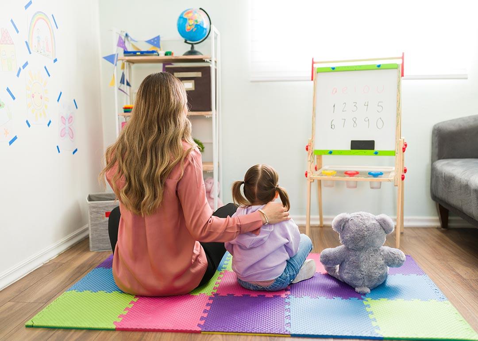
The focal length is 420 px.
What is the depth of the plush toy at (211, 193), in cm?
306.4
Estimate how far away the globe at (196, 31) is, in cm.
285.7
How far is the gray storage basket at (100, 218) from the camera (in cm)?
259.6
